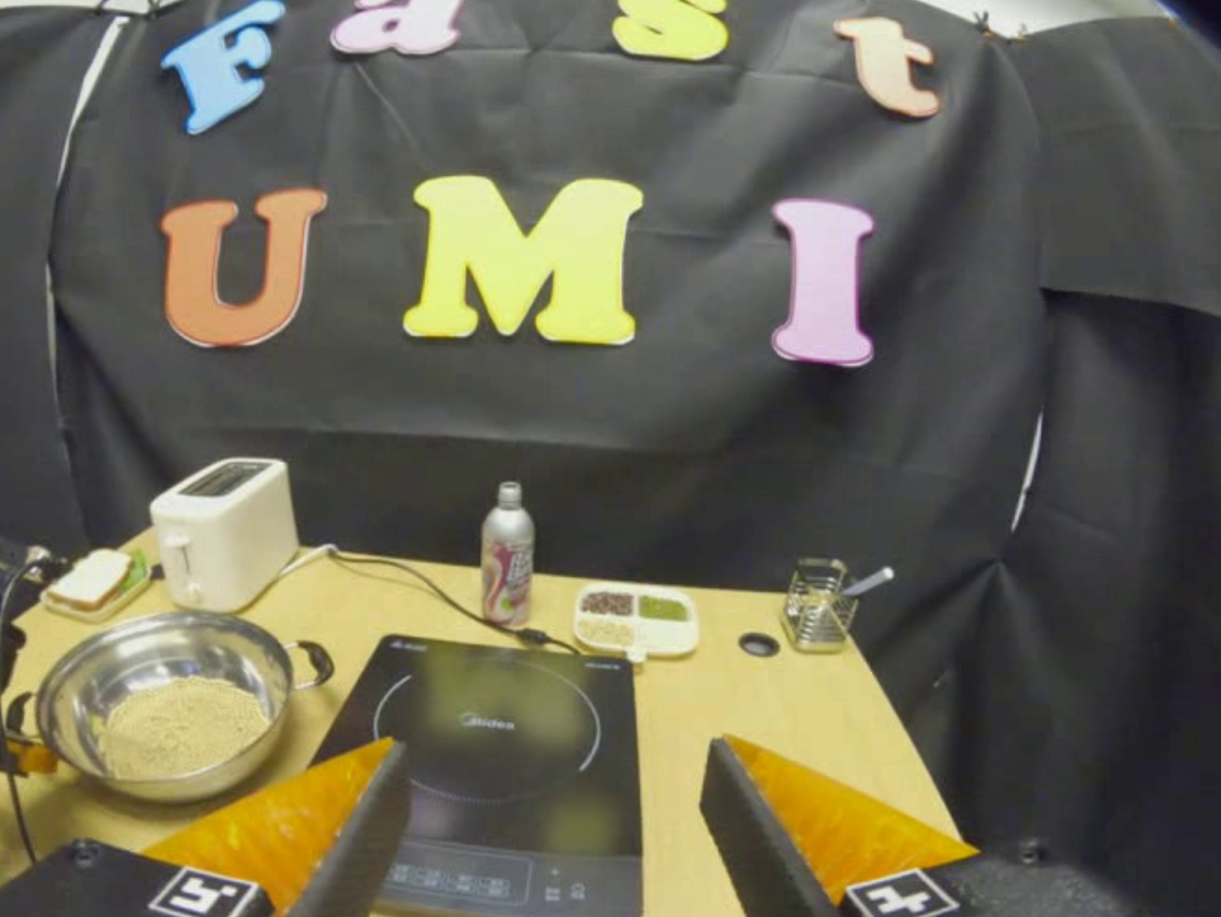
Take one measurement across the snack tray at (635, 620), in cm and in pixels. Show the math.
Actual size ≈ 15.8 cm
Edge pixels: (573, 616), (698, 629)
Size in pixels = sqrt((698 - 573)^2 + (629 - 616)^2) = 126 px
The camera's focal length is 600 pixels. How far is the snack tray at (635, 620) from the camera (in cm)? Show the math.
Distance from the camera = focal length * actual size / size in pixels = 600 * 15.8 / 126 = 75.2 cm
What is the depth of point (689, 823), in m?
0.425
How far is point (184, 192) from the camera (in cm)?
76.0
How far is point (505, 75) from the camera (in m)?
0.708
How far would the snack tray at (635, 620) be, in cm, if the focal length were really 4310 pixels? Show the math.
Distance from the camera = focal length * actual size / size in pixels = 4310 * 15.8 / 126 = 540.5 cm
